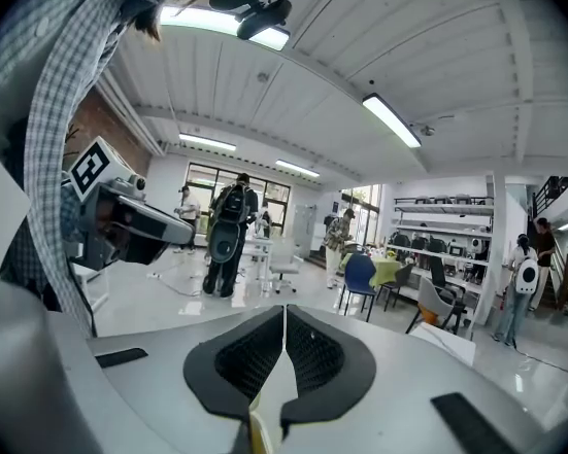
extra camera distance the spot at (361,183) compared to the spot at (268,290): 1.89 metres
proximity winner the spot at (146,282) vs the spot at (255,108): The spot at (146,282)
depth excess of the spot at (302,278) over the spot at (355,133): 0.88 metres
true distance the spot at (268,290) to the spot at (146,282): 1.80 metres
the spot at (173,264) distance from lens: 2.61 metres
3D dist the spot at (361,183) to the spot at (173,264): 5.10 metres
